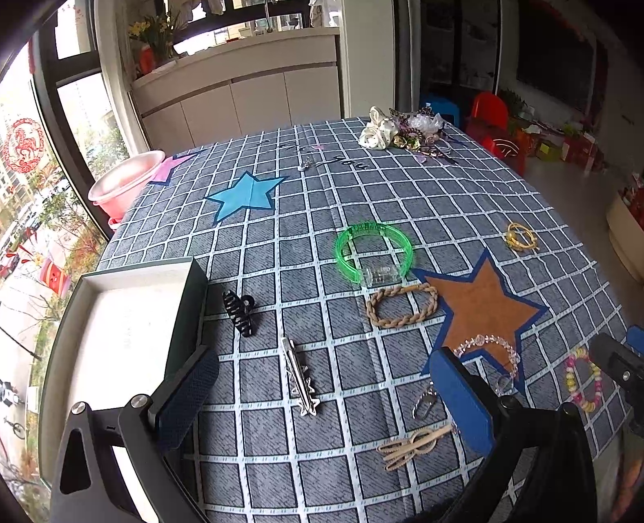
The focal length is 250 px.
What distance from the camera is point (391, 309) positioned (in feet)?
0.69

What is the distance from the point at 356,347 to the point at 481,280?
148 mm

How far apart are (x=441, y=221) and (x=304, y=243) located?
0.17 meters

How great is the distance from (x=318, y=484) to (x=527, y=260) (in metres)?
0.31

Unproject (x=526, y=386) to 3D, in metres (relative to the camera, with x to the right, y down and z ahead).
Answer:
(0.176, 0.105, 0.142)

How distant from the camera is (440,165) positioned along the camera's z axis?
1.240 ft

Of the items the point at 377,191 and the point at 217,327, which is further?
the point at 377,191

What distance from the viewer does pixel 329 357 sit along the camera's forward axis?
18.6cm

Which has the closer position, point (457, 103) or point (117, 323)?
point (117, 323)

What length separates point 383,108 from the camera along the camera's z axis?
3.899 ft

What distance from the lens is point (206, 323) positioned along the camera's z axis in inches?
8.42

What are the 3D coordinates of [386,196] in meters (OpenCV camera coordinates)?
(0.085, -0.088, 0.320)

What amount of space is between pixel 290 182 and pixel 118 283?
0.918ft

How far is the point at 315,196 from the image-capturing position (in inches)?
12.90

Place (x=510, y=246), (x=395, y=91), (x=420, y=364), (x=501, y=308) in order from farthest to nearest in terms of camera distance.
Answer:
(x=395, y=91)
(x=510, y=246)
(x=501, y=308)
(x=420, y=364)

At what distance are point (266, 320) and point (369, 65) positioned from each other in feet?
4.43

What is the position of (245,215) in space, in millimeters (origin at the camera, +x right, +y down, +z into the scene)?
(-101, -62, 318)

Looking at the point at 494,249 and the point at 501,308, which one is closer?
the point at 501,308

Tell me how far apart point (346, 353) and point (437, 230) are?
18.0 centimetres

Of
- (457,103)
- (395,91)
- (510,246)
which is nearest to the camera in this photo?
(510,246)

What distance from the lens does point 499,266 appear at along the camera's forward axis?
0.23 meters

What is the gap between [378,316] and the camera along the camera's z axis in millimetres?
206

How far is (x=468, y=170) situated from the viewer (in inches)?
14.59
